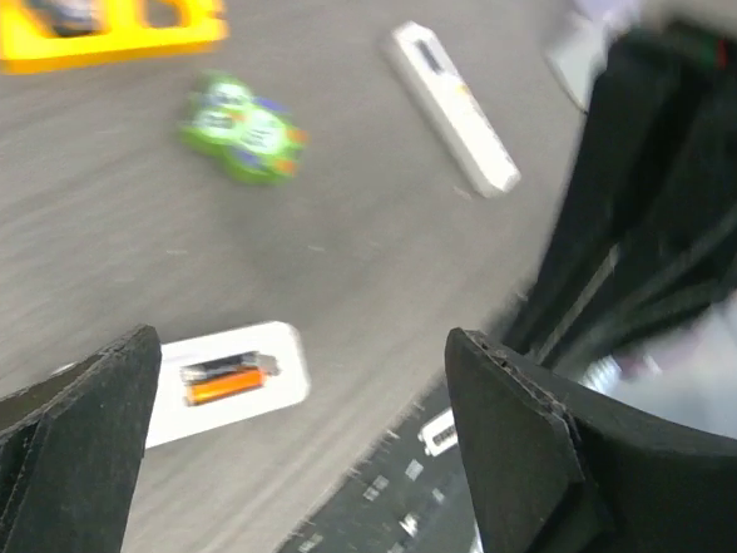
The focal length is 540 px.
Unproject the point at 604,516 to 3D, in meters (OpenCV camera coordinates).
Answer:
(0.031, 0.032, 0.075)

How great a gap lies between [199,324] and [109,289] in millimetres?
53

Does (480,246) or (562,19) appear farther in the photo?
(562,19)

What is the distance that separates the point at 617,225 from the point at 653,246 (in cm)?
1.3

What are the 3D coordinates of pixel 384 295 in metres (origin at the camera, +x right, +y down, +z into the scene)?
(0.010, 0.013, 0.390)

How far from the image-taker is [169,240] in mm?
305

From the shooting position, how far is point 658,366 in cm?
58.0

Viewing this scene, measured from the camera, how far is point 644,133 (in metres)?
0.16

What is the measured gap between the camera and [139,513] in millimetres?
265

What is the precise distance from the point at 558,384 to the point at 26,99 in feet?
0.98

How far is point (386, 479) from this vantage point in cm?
35.7

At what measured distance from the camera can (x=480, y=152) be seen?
18.11 inches

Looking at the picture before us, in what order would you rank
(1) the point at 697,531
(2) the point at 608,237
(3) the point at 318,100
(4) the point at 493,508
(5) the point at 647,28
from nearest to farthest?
(1) the point at 697,531 → (4) the point at 493,508 → (5) the point at 647,28 → (2) the point at 608,237 → (3) the point at 318,100

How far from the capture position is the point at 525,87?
558 mm

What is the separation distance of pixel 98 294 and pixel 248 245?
0.10 meters

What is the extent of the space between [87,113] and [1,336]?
0.13 meters

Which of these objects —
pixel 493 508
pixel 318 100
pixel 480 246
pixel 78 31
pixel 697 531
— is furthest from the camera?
pixel 480 246

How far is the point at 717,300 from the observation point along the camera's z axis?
0.20m

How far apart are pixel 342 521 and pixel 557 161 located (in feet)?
1.34

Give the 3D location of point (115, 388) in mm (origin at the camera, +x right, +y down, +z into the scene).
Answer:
(-51, 23, 106)

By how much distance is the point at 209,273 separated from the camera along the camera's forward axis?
1.034ft

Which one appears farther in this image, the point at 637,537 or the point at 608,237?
the point at 608,237

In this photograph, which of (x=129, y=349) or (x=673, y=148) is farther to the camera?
(x=673, y=148)
